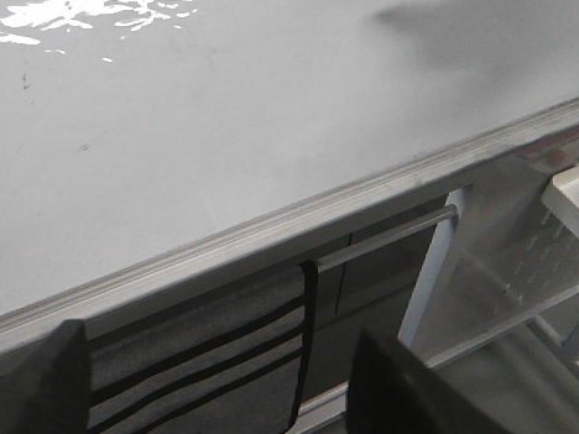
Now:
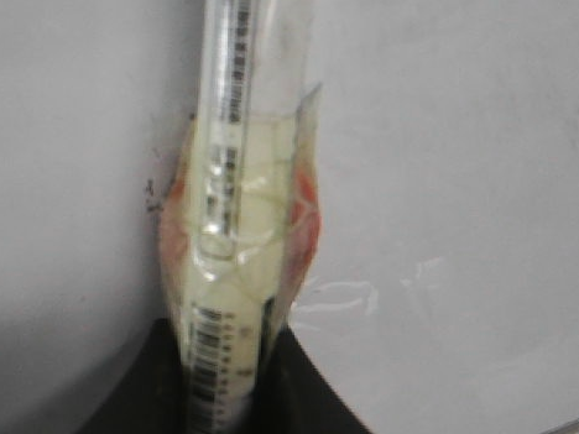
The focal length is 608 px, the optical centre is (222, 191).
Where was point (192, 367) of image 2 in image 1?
moved
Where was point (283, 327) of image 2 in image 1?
on the gripper
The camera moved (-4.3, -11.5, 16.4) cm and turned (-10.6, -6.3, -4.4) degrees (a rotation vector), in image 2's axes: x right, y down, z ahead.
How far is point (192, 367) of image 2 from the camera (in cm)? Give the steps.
Same point in image 1: it moved, so can't triangulate
Estimated depth: about 9.5 cm
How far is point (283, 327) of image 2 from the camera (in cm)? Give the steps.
Same point in image 1: it moves with the camera, so can't triangulate
Estimated depth: about 10.7 cm
